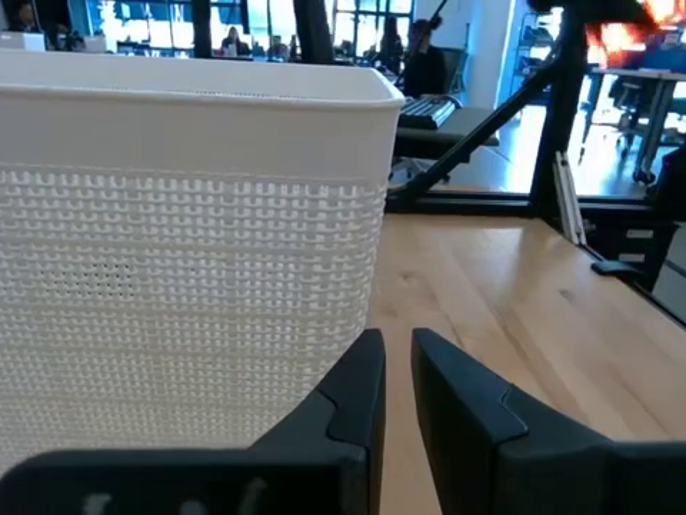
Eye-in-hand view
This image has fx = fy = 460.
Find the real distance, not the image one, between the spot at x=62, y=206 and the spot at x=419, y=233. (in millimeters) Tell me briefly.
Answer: About 542 millimeters.
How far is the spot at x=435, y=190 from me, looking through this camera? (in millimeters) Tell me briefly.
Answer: About 788 millimeters from the camera.
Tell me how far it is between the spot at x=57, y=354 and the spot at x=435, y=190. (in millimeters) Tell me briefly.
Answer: Roughly 677 millimeters.
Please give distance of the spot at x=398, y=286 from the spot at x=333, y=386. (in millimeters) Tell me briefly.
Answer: About 441 millimeters.
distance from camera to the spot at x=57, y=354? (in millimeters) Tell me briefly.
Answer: 187 millimeters or so.
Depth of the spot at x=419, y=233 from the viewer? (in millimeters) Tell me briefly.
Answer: Maybe 660 millimeters.
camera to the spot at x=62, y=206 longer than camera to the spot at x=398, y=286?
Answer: No.
